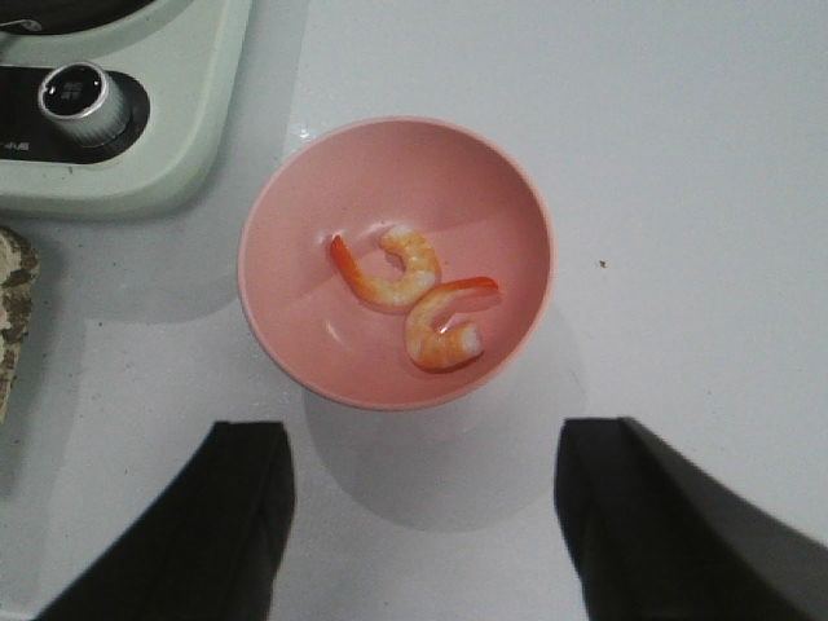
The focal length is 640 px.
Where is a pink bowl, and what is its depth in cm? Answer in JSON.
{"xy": [375, 175], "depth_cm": 30.8}
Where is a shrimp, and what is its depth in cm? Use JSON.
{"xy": [437, 349], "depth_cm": 29.4}
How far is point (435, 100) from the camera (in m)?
0.365
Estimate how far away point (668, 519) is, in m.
0.086
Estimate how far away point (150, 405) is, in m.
0.313
